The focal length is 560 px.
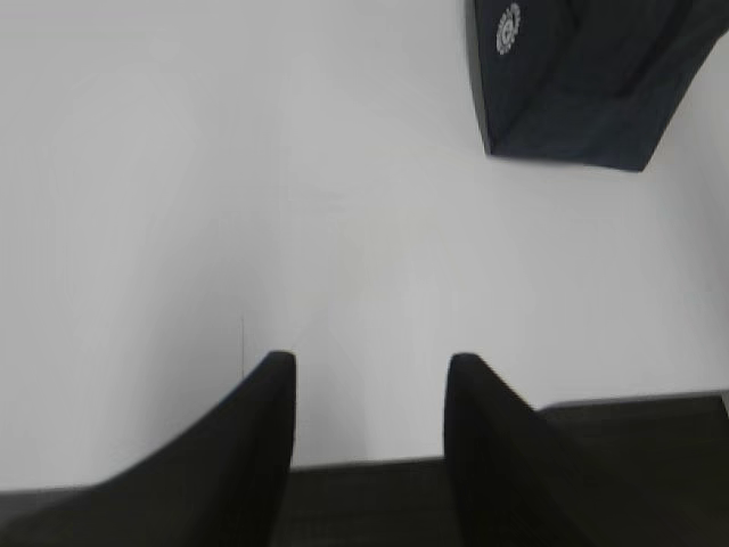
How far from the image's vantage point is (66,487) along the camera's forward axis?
0.319 meters

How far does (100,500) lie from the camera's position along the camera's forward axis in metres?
0.064

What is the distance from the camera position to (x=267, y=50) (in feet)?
1.565

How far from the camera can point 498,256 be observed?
40.4 cm

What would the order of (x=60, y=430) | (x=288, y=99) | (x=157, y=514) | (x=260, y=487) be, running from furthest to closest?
(x=288, y=99) > (x=60, y=430) > (x=260, y=487) > (x=157, y=514)

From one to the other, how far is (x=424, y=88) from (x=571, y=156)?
0.132 meters

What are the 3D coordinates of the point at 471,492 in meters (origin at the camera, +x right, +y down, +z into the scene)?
(0.019, 0.042, 0.099)

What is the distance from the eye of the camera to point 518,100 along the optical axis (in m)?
0.406

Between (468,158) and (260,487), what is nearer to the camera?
(260,487)

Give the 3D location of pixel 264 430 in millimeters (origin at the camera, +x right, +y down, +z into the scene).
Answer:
(-16, 28, 90)

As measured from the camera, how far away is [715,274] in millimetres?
405

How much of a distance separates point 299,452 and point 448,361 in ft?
0.360

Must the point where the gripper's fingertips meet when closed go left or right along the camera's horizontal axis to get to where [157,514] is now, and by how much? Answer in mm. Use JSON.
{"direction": "left", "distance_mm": 24}

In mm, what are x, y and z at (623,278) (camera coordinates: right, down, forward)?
(184, 17, 401)

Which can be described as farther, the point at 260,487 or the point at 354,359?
the point at 354,359

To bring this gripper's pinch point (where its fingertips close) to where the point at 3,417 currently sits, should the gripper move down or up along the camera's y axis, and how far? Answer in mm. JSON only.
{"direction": "down", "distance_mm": 64}

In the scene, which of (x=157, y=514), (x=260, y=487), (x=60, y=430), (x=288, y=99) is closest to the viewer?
(x=157, y=514)

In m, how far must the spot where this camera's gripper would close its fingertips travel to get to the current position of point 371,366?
0.244

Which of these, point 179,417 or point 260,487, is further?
point 179,417

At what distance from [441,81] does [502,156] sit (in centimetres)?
8.8

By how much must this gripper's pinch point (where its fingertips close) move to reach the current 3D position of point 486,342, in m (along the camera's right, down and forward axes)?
(0.079, 0.026, 0.254)

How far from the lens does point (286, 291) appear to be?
383 millimetres

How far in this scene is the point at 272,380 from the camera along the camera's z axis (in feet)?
0.331

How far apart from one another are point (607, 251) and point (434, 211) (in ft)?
0.422

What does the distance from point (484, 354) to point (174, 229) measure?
9.08 inches

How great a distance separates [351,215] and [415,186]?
5.6 centimetres

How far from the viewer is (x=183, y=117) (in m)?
0.440
